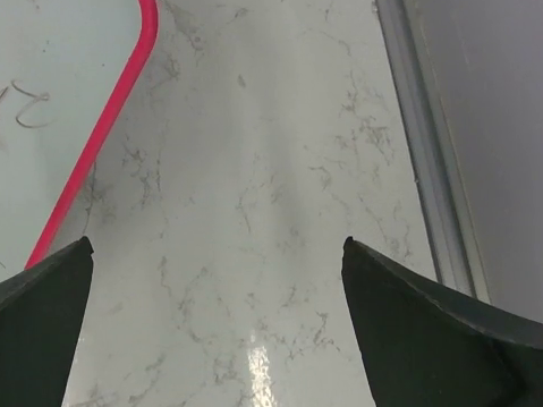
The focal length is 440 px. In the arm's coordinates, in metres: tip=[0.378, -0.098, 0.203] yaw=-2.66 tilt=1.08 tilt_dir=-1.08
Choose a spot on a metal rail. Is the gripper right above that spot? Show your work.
Metal rail: pixel (416, 99)
Going straight down, the gripper lands at: (221, 273)
Error right in the picture ~ 0.159 m
Error up in the picture ~ 0.137 m
Picture right, in the arm's axes = (cos(yaw), sin(yaw)) = (cos(-2.66), sin(-2.66)) = (-0.886, -0.463)
Picture up, in the arm's axes = (-sin(yaw), cos(yaw)) = (0.463, -0.886)
Move = error right * picture right + error up * picture up = 0.159 * (-0.886, -0.463) + 0.137 * (0.463, -0.886) = (-0.077, -0.195) m
New position = tip + move = (0.378, -0.098) + (-0.077, -0.195) = (0.301, -0.293) m
Distance to move = sqrt((-0.077)**2 + (-0.195)**2) = 0.210 m
Lined up (within 0.02 m)? 0.210 >= 0.02, so no
